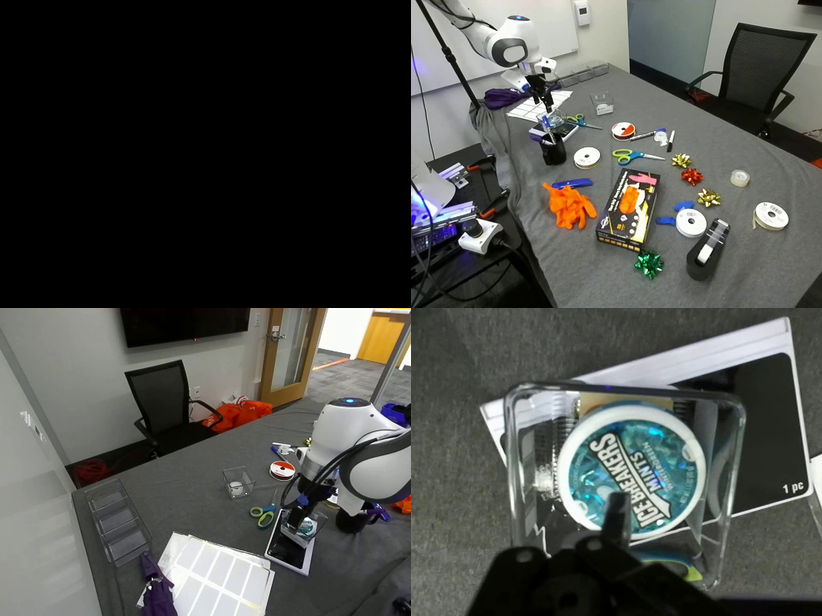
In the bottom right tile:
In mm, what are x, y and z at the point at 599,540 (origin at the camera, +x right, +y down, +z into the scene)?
(-5, 23, 118)

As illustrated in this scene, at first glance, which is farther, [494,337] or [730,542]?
[730,542]

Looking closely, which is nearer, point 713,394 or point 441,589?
point 713,394

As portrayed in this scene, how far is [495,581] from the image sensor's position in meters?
0.101

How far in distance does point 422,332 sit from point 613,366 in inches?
4.51

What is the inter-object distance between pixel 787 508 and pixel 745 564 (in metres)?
0.057

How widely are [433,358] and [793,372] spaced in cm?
22.8

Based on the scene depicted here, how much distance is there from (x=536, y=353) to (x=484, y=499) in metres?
0.109

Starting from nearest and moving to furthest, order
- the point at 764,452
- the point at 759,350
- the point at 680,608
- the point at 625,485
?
the point at 680,608 < the point at 625,485 < the point at 759,350 < the point at 764,452

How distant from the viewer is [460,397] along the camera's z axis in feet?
0.868

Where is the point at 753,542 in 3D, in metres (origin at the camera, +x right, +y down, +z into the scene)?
(0.107, 0.063, 0.296)

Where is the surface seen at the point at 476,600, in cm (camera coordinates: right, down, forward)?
(-3.2, 3.2, 9.5)

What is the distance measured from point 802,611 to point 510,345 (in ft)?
0.739

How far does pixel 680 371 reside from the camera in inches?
9.87

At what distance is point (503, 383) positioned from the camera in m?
0.260

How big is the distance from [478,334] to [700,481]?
162mm

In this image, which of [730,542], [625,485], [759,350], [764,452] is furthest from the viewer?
[730,542]

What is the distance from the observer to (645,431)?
19.2 centimetres

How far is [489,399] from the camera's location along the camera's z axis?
0.264 meters

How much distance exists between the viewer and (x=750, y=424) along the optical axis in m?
0.260

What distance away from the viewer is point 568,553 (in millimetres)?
120

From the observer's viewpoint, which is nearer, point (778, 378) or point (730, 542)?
point (778, 378)

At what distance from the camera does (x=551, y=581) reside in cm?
11.1
